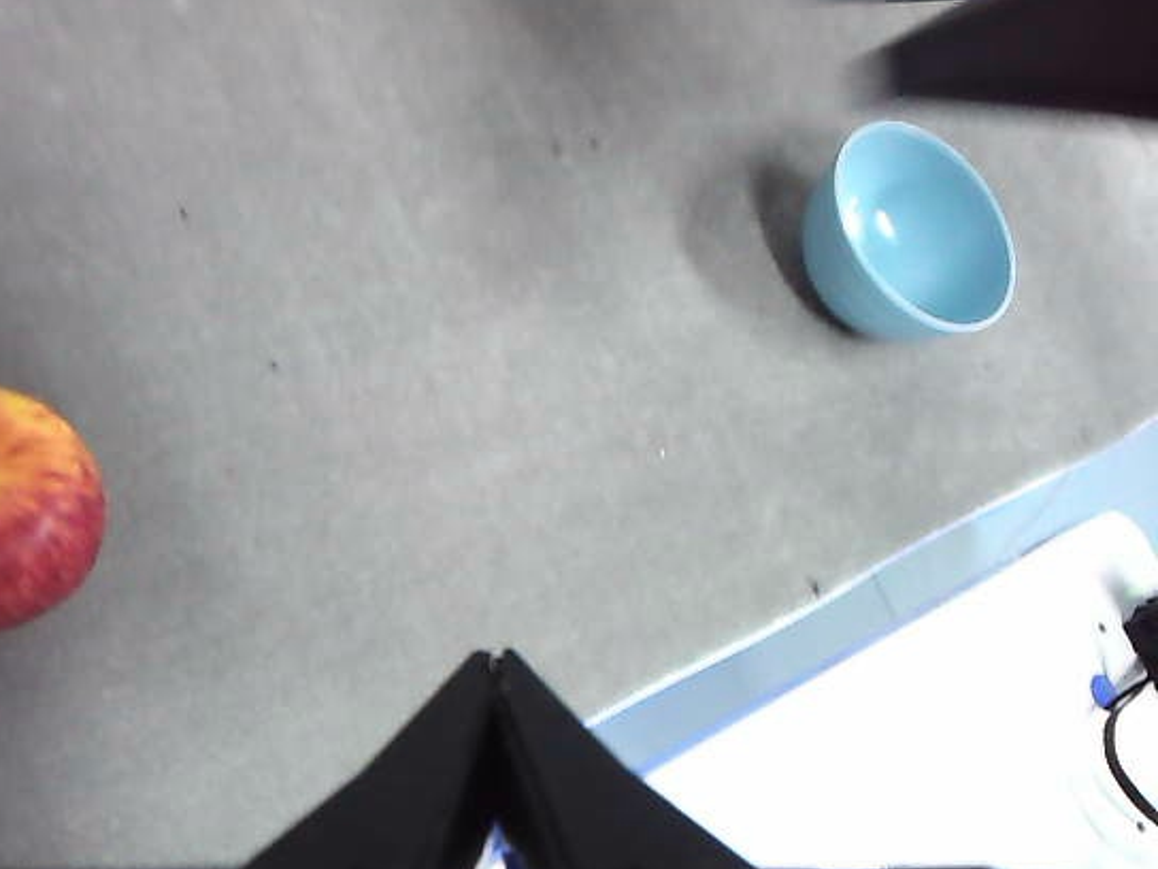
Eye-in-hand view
From the image, the width of the bowl at 907,231 is estimated at 11.8 cm.
